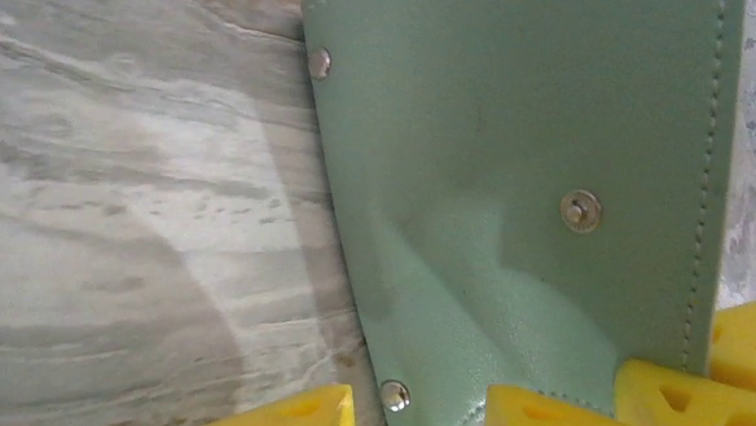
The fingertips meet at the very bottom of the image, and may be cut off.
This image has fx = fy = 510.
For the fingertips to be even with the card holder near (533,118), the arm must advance 2 centimetres.
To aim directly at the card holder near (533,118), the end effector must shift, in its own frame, up.
